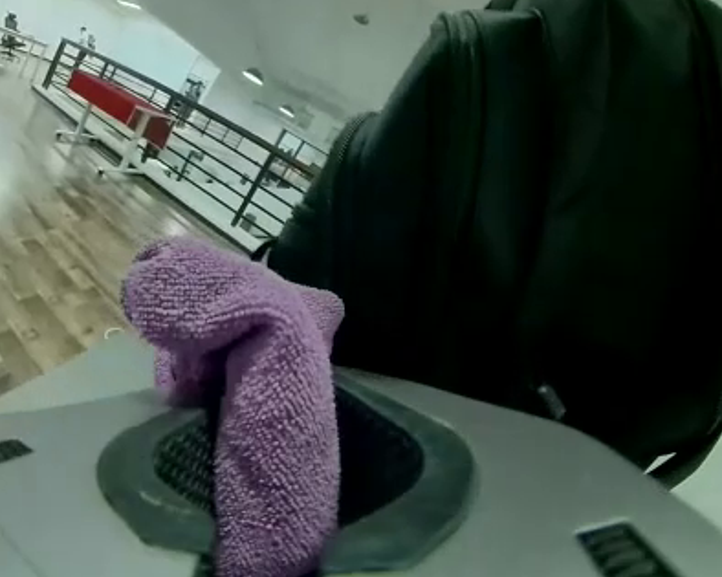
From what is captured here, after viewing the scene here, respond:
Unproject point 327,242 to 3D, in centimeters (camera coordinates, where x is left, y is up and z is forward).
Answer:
(1.3, 1.7, 10.4)

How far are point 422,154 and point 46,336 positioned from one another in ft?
4.52

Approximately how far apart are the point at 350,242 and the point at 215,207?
3.11 meters

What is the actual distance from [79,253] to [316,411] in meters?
1.83

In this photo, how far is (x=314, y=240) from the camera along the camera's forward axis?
10.8cm

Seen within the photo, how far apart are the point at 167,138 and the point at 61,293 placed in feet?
6.89

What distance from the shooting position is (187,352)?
0.07 metres

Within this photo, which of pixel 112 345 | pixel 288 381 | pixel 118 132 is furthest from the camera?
pixel 118 132

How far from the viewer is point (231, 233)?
99.27 inches

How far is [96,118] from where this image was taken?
1.95 meters

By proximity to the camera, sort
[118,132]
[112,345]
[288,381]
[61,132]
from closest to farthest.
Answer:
[288,381], [112,345], [61,132], [118,132]

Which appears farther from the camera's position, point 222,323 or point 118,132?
point 118,132

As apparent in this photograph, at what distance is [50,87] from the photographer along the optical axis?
162.5cm

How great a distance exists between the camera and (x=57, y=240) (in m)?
0.95

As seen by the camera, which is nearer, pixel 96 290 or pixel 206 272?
pixel 206 272

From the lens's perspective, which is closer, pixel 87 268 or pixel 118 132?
pixel 87 268

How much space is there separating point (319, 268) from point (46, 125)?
3968 millimetres

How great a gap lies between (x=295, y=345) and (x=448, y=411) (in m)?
0.05

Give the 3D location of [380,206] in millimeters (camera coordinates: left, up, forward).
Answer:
(-7, 28, 92)

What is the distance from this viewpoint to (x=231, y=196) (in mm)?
2723

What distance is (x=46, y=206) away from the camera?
1001 mm

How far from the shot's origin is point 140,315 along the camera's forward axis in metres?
0.06

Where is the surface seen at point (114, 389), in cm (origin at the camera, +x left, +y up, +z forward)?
(23.5, -11.6, 20.7)
